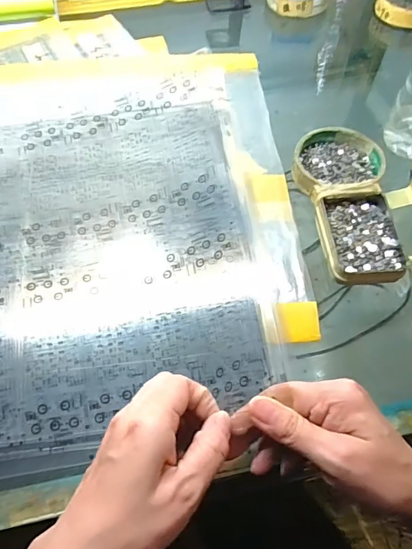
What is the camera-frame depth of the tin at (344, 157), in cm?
40.7
